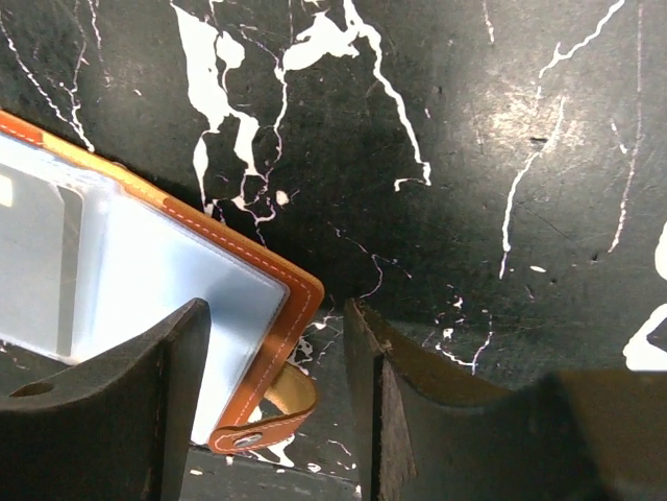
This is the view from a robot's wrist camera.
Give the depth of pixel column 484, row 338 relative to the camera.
The depth is 15.7cm.
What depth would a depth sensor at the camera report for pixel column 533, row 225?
It's roughly 13.2cm from the lens.
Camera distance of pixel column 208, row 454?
Around 22.7cm.
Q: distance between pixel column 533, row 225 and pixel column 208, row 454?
About 19.0cm apart.
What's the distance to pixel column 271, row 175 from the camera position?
Roughly 13.4cm.
